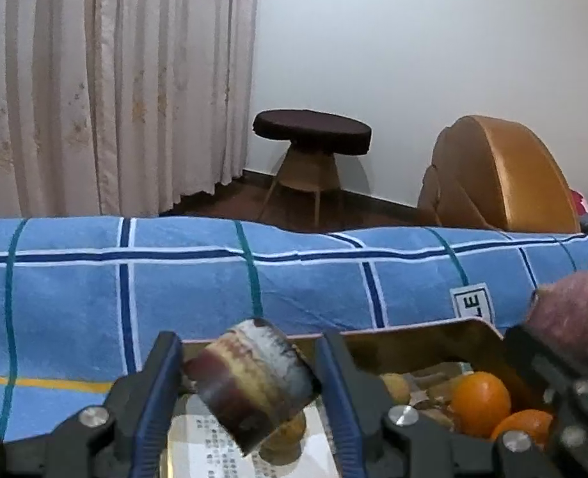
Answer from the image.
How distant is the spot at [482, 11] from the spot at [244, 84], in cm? around 152.1 centimeters
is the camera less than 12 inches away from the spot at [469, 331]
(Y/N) Y
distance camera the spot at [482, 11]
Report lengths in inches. around 71.3 inches
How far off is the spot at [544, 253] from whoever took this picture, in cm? around 30.4 centimeters
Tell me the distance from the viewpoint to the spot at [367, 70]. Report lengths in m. around 2.157 meters
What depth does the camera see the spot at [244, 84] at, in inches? around 86.3 inches
